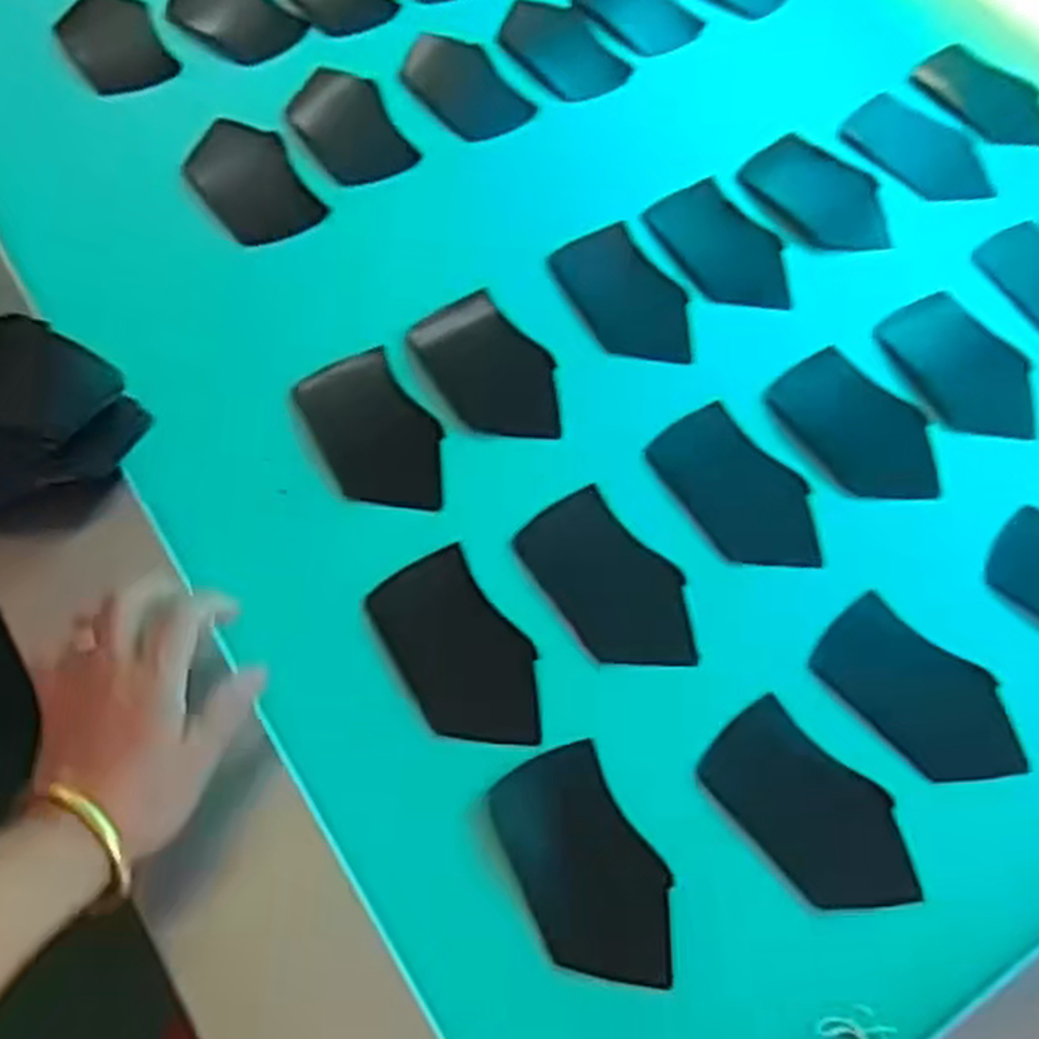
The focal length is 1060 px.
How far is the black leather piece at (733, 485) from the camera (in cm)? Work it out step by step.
Endpoints: (690, 413), (816, 567)
Real size ≈ 12.9 cm
Size in pixels = √((816 - 690)² + (567 - 413)²) = 199 px
Depth = focal length · real size / size in pixels = 1060 · 12.9 / 199 = 68.7 cm
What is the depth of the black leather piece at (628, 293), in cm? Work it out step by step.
Endpoints: (597, 231), (687, 363)
Real size ≈ 11.7 cm
Size in pixels = √((687 - 597)² + (363 - 231)²) = 160 px
Depth = focal length · real size / size in pixels = 1060 · 11.7 / 160 = 77.5 cm
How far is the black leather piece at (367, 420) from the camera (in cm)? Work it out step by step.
Endpoints: (350, 357), (433, 510)
Real size ≈ 11.4 cm
Size in pixels = √((433 - 350)² + (510 - 357)²) = 174 px
Depth = focal length · real size / size in pixels = 1060 · 11.4 / 174 = 69.4 cm
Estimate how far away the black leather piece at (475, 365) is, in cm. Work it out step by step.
Endpoints: (451, 304), (554, 439)
Real size ≈ 11.6 cm
Size in pixels = √((554 - 451)² + (439 - 304)²) = 170 px
Depth = focal length · real size / size in pixels = 1060 · 11.6 / 170 = 72.3 cm
